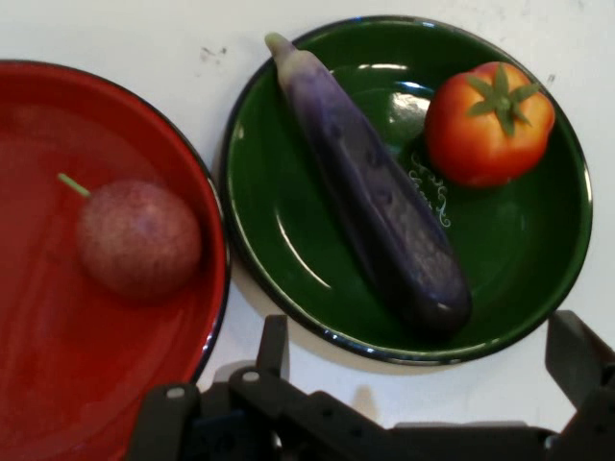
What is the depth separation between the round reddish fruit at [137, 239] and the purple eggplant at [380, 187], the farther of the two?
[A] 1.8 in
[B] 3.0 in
A
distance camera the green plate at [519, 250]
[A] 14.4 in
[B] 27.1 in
A
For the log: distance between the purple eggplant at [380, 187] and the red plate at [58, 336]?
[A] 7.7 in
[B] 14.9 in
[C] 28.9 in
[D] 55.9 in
A
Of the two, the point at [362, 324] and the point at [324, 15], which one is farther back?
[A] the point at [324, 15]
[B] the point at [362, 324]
A
